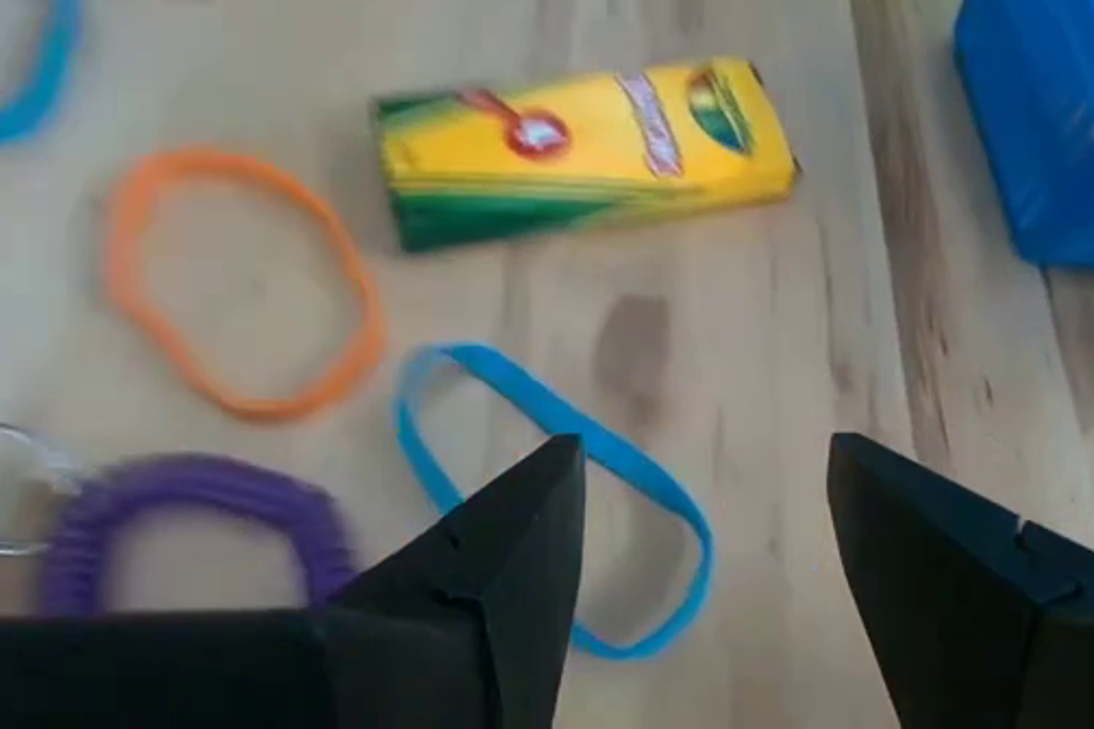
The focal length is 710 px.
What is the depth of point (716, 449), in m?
0.151
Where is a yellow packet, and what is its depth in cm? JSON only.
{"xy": [586, 146], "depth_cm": 16.6}
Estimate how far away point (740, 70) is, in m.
0.187
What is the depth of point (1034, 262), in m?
0.190
